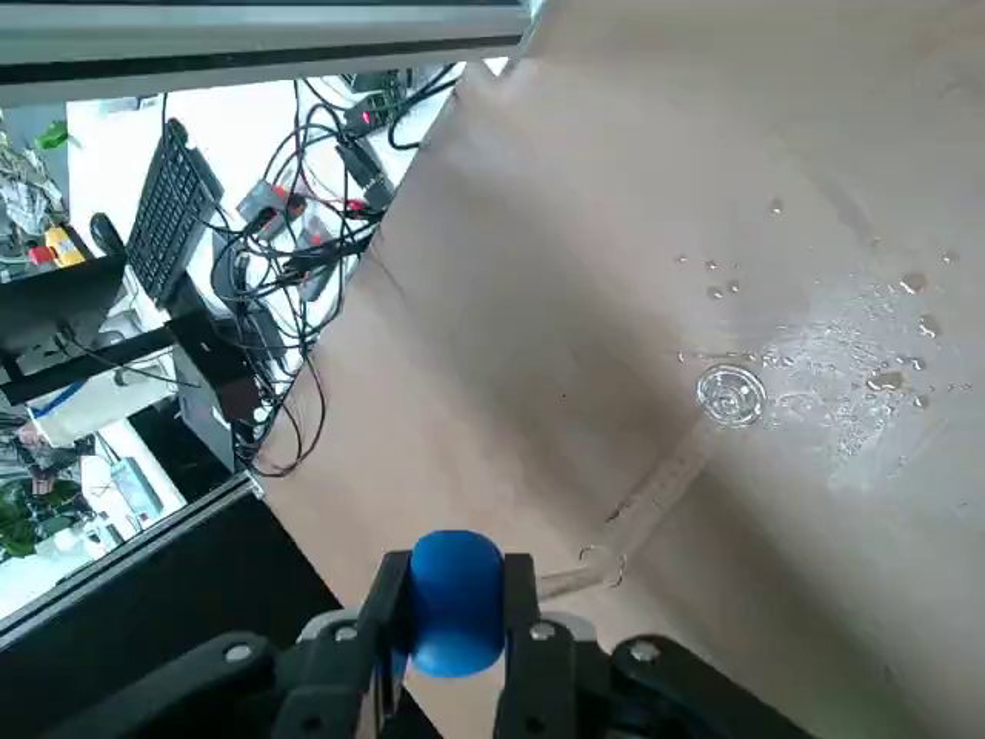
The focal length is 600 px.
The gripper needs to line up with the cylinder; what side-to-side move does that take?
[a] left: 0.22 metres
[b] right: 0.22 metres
b
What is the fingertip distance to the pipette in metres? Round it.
0.03 metres
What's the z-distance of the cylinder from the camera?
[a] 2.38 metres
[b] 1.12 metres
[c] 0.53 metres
c
